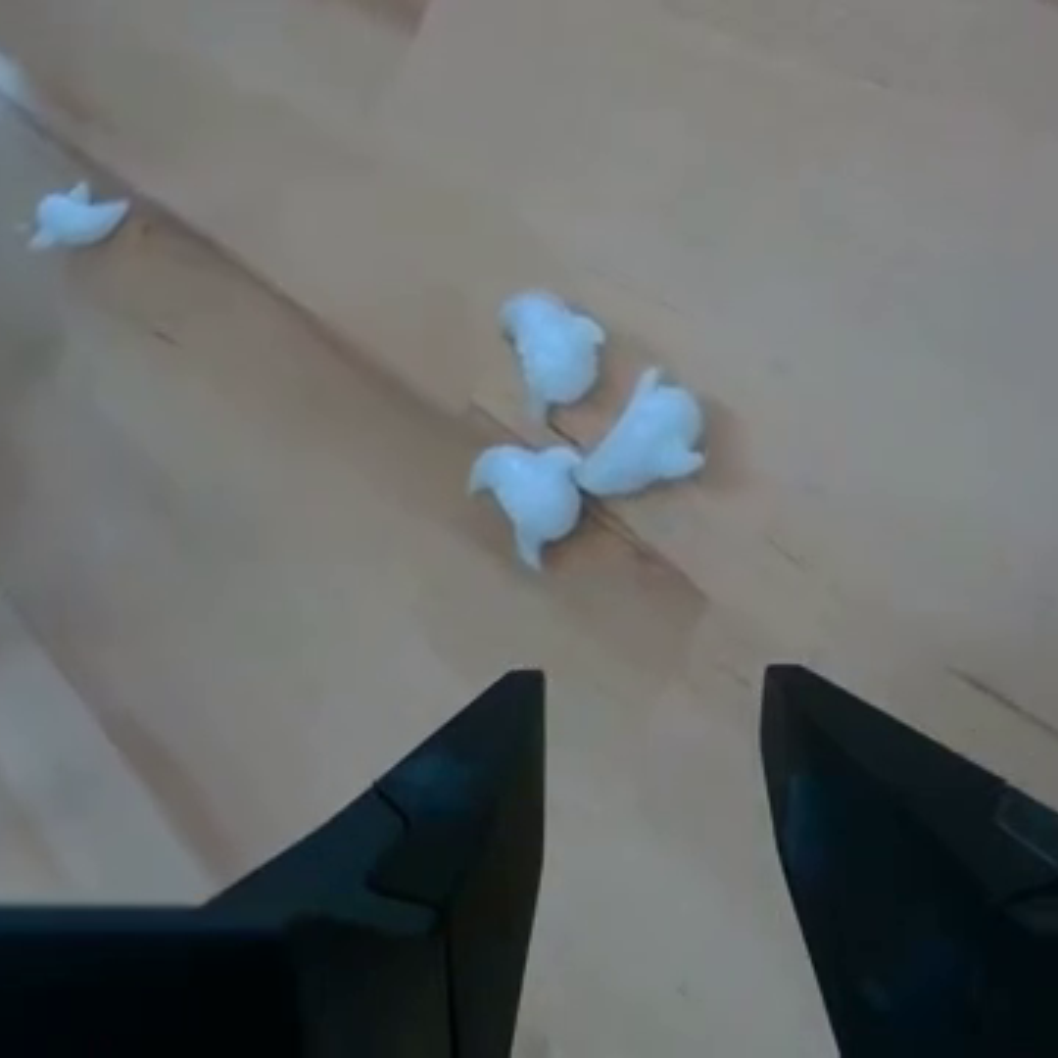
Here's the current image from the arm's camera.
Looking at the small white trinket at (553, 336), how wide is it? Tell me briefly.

Approximately 1.7 centimetres.

